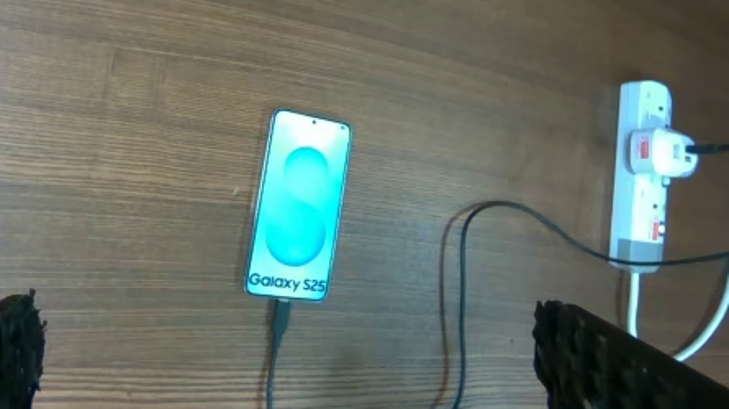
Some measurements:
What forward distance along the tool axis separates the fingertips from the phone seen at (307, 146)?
0.309 meters
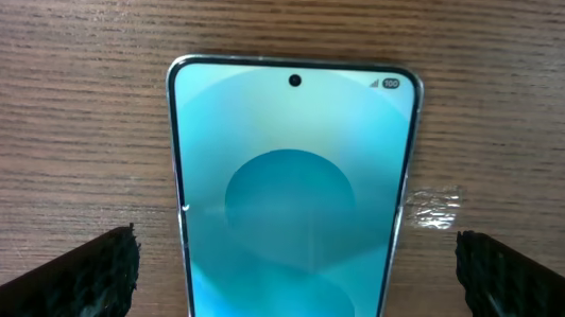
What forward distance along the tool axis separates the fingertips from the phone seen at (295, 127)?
0.018 meters
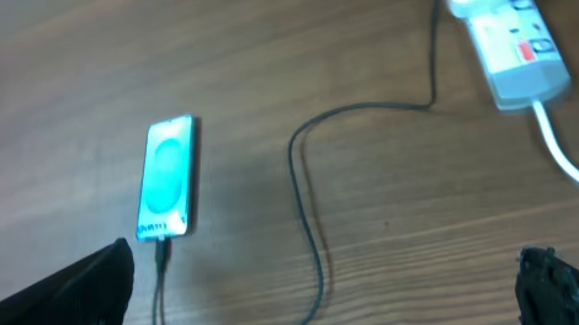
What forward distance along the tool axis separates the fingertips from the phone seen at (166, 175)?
0.325 meters
